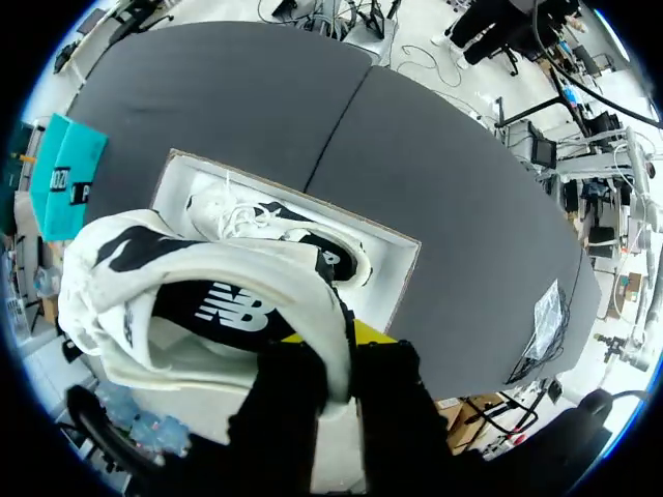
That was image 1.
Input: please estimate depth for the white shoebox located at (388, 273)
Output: Around 31.7 centimetres.
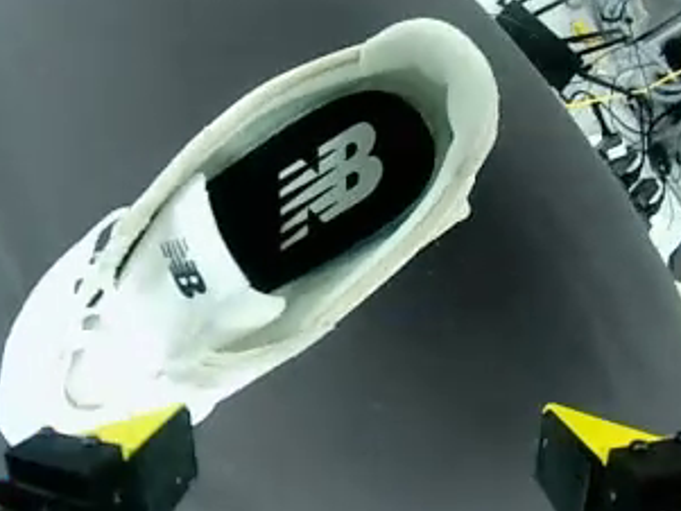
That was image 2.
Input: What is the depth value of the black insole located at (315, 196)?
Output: 19.3 centimetres, roughly.
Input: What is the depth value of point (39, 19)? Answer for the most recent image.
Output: Depth: 23.9 centimetres.
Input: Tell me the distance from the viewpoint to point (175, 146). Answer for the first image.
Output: Somewhere near 31.0 centimetres.
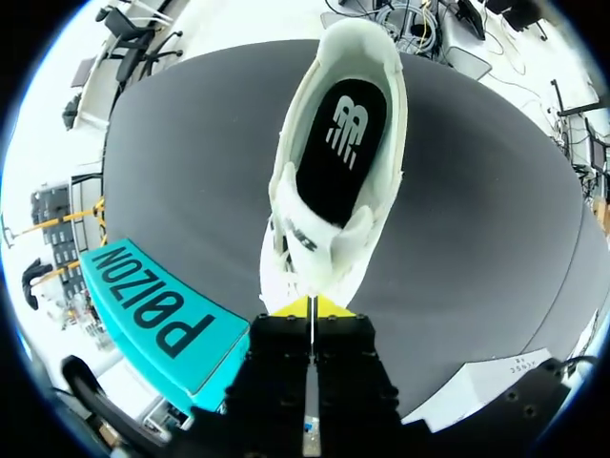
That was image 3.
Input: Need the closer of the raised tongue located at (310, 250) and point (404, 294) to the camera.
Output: That would be the raised tongue located at (310, 250).
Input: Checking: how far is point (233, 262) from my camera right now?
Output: It's about 26.0 centimetres away.
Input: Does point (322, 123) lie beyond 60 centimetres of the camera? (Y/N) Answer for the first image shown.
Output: N.
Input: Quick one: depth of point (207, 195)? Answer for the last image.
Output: Approximately 24.9 centimetres.
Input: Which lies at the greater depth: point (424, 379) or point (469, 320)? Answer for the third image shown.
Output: Point (424, 379) is farther.
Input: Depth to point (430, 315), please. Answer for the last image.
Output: Point (430, 315) sits about 20.6 centimetres away.
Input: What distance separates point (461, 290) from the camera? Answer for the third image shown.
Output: Around 18.9 centimetres.
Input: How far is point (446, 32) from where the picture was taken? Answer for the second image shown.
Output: Point (446, 32) sits about 13.0 centimetres away.
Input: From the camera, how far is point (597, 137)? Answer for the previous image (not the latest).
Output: Its depth is about 85.9 centimetres.
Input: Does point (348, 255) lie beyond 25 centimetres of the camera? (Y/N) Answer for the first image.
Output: Y.
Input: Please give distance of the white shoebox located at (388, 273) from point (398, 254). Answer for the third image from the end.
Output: Roughly 3.2 centimetres in a straight line.
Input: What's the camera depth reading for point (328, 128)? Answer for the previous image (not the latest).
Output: I'd estimate 18.3 centimetres.
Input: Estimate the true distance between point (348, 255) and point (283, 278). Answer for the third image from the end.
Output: Estimated: 23.2 centimetres.
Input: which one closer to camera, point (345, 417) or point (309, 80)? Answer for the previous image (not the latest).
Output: Point (309, 80) is the nearer one.
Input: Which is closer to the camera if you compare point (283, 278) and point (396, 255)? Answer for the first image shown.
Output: Closer: point (283, 278)
